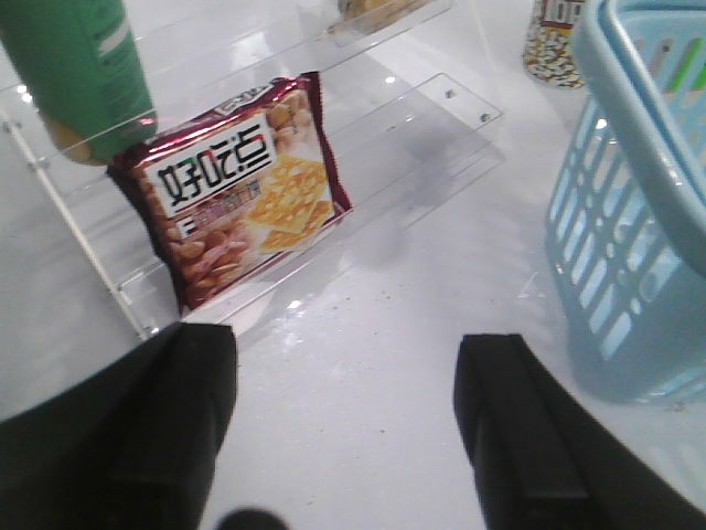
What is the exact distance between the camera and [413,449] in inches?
13.33

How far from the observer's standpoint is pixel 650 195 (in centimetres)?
23.7

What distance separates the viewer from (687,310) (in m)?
0.260

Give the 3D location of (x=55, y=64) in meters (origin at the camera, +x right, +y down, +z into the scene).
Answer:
(-0.155, -0.091, 0.284)

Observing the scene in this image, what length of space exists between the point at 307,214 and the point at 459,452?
19.1 centimetres

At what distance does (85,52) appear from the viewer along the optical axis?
284mm

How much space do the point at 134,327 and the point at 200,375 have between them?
1.038ft

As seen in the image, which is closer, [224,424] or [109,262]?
[224,424]

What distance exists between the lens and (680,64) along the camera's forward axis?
0.356 m

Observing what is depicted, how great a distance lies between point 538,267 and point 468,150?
13.6cm

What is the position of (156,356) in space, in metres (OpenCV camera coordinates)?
(-0.035, 0.021, 0.097)

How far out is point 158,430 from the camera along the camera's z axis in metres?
0.082

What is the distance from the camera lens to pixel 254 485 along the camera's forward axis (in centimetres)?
32.4

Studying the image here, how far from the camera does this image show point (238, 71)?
558 mm

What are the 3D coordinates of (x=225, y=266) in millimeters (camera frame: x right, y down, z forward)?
(-87, 18, 369)

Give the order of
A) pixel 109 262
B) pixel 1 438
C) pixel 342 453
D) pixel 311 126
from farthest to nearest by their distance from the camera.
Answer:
pixel 109 262 > pixel 311 126 > pixel 342 453 > pixel 1 438

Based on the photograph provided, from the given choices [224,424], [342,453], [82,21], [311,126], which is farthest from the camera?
[311,126]

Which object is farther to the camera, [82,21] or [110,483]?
[82,21]

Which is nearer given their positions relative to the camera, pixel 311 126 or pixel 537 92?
pixel 311 126

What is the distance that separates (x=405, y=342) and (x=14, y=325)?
0.905 feet

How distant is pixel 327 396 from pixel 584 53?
0.256 metres

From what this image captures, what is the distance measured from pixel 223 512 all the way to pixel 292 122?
242 millimetres

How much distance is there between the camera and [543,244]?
43.8cm
